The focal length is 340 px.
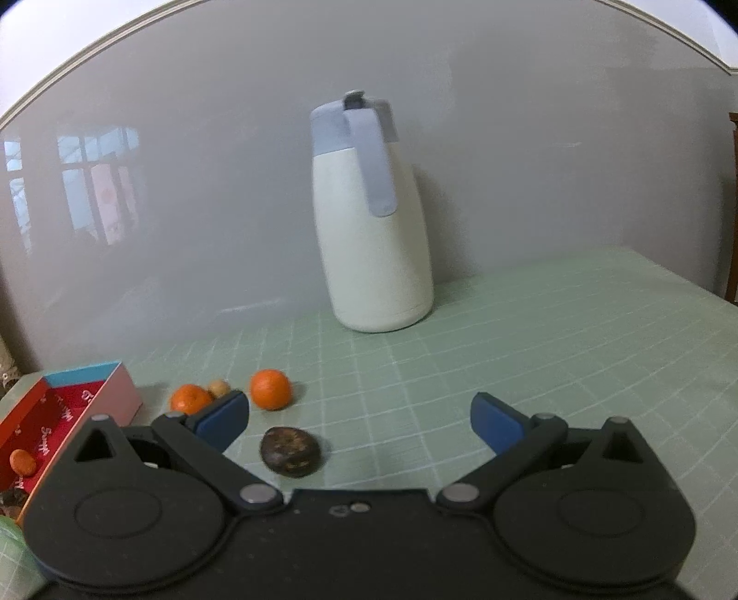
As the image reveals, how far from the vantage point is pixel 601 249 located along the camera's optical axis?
51.4cm

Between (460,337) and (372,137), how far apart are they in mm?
219

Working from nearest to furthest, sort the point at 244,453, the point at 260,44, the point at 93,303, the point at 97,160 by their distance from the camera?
the point at 244,453 → the point at 260,44 → the point at 97,160 → the point at 93,303

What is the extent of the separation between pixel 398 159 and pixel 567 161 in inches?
13.22

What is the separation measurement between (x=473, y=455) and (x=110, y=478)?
218mm

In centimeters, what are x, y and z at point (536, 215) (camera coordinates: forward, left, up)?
(48.5, -27.8, 15.7)

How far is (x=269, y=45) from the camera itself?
35.8cm

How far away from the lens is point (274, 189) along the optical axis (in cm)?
44.2

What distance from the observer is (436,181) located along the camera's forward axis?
45.5cm

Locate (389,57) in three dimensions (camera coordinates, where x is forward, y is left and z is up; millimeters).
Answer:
(381, -38, 355)

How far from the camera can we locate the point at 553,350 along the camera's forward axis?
0.986ft

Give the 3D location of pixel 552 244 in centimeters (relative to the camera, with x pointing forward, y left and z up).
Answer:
(50.6, -31.9, 11.6)

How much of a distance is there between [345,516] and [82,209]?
2.023 feet

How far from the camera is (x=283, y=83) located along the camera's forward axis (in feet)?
1.264

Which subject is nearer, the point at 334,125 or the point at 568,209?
the point at 334,125

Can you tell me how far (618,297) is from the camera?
0.357 m

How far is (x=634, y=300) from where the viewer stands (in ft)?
1.115

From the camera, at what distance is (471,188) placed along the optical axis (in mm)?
462

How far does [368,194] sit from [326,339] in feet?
0.608

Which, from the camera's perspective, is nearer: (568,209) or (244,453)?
(244,453)

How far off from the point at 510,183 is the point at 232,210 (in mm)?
412

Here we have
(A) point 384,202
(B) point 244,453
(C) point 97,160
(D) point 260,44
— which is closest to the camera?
(B) point 244,453

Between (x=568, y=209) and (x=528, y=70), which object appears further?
(x=568, y=209)
